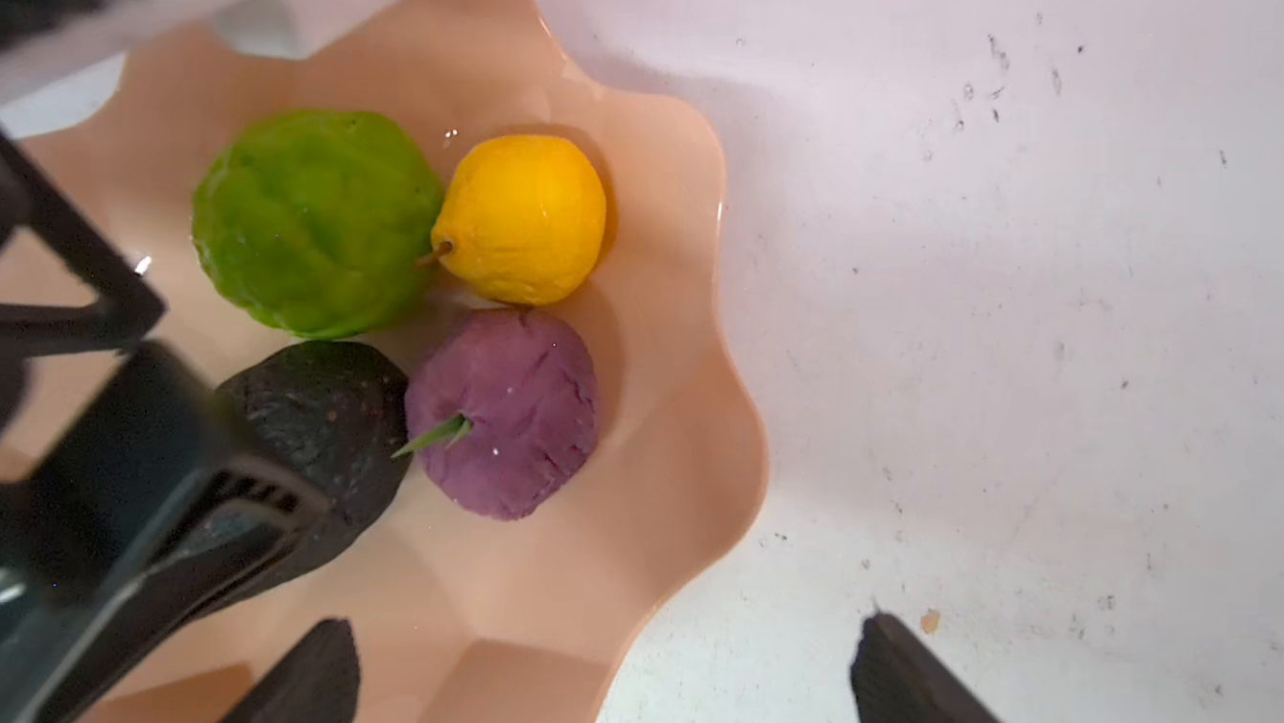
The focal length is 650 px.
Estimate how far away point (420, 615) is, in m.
0.199
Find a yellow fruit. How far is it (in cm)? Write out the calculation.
Location: (519, 232)
Edge pixels: (493, 299), (557, 137)
Apparent size = sqrt((557 - 493)**2 + (299 - 137)**2) = 174 px
Physical size ~ 5.0 cm
Distance from the camera = focal length * physical size / apparent size = 650 * 5.0 / 174 = 18.7 cm
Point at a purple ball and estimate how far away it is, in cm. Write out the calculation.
Location: (506, 373)
Edge pixels: (435, 482), (580, 337)
Apparent size = sqrt((580 - 435)**2 + (482 - 337)**2) = 205 px
Physical size ~ 5.6 cm
Distance from the camera = focal length * physical size / apparent size = 650 * 5.6 / 205 = 17.8 cm
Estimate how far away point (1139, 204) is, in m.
0.270
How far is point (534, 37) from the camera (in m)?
0.219
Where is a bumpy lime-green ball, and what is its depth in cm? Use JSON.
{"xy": [321, 197], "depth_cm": 18.2}
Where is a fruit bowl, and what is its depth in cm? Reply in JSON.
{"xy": [500, 616], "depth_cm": 19.3}
